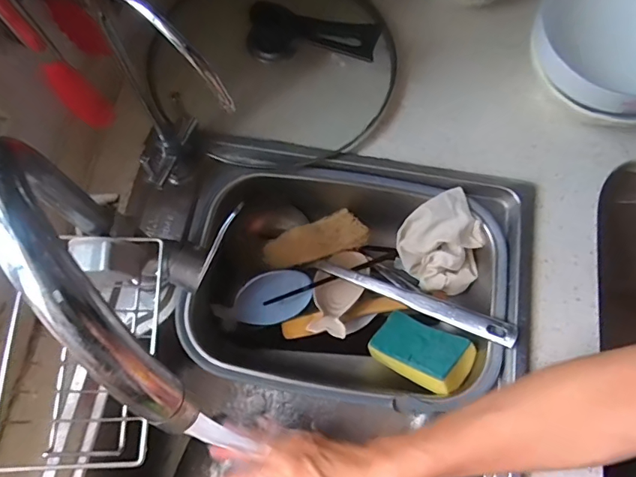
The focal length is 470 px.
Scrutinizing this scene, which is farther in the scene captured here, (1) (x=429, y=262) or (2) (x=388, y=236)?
(2) (x=388, y=236)

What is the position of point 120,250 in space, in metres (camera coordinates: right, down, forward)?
(-0.157, 0.010, 0.376)

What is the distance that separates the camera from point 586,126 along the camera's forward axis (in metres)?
0.576

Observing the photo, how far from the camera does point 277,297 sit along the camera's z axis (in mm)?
581

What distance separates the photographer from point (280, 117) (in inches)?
24.29

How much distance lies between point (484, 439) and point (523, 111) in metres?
0.414

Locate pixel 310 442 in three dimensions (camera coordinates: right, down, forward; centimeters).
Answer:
(-0.6, 17.9, 41.8)

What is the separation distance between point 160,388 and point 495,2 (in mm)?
659

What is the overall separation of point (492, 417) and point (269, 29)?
1.482ft

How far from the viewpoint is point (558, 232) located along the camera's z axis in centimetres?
54.3

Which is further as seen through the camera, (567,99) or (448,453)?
(567,99)

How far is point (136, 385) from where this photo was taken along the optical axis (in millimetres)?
203

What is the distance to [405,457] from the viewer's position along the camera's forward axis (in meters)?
0.386

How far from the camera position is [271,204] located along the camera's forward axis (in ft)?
1.985

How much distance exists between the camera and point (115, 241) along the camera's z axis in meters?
0.373

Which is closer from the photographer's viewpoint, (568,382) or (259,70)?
(568,382)

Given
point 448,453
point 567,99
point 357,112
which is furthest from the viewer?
point 357,112

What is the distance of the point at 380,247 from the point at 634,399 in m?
0.344

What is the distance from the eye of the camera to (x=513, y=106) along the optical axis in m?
0.600

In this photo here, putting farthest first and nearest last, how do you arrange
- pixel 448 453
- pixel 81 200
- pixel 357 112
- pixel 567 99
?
pixel 357 112
pixel 567 99
pixel 448 453
pixel 81 200

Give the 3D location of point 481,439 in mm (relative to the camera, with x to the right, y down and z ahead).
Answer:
(128, 158, 372)

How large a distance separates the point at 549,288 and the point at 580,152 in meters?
0.183
